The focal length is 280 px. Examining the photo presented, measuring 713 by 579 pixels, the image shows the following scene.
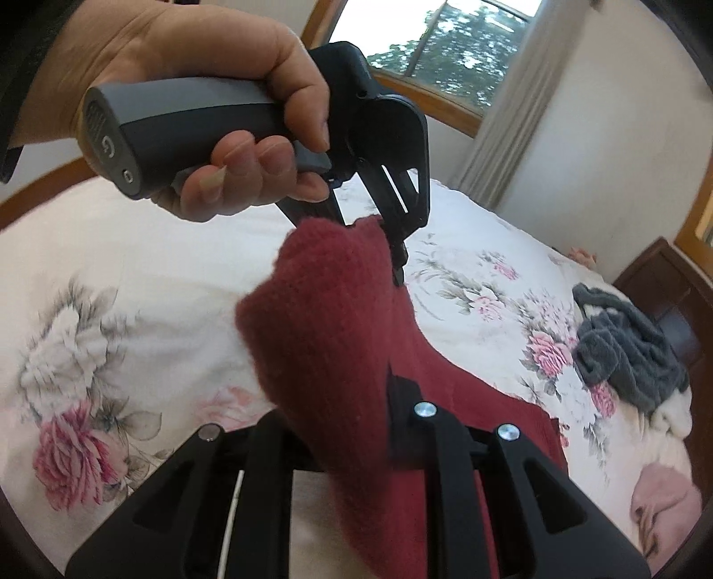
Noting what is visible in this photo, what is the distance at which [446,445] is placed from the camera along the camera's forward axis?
0.064m

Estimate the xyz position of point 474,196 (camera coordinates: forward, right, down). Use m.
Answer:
(1.485, 0.705, -0.581)

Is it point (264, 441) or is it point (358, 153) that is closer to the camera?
point (264, 441)

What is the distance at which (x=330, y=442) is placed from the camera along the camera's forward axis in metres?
0.071

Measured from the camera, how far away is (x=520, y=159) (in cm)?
127.9

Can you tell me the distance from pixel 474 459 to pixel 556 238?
198.4 centimetres

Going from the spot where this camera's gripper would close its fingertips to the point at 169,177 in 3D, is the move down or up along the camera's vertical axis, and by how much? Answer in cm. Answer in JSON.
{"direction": "up", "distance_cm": 7.9}

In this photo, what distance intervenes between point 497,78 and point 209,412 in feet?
6.894

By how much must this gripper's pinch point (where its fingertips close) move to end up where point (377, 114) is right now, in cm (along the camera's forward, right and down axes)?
(0.6, 1.0, -14.0)

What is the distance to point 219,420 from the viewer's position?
0.688ft

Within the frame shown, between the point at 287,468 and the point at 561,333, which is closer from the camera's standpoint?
the point at 287,468

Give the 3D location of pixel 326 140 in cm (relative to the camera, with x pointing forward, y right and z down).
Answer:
(12.3, -1.6, -7.7)

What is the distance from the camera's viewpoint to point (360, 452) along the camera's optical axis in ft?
0.236

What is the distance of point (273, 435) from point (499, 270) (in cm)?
76.5

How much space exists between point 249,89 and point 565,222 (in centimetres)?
198.8

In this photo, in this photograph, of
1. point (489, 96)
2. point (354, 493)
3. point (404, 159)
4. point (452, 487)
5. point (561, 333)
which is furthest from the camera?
point (489, 96)

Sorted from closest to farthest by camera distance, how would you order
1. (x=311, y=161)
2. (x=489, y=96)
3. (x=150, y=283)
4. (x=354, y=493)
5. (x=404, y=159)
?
(x=354, y=493), (x=311, y=161), (x=404, y=159), (x=150, y=283), (x=489, y=96)

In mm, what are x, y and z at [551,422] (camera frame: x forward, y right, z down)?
(327, 315, 212)

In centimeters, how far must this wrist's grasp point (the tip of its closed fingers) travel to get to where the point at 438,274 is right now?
50.3

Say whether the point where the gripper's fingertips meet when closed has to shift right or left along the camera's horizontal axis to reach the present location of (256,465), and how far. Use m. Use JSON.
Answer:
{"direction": "left", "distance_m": 0.027}

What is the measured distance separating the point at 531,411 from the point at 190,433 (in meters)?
0.445

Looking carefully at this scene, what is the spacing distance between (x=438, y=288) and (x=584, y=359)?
0.421m

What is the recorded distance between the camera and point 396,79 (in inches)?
54.09

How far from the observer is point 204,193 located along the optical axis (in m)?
0.089

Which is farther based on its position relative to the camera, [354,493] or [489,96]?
[489,96]

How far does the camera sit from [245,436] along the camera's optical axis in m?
0.073

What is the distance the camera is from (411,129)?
0.463ft
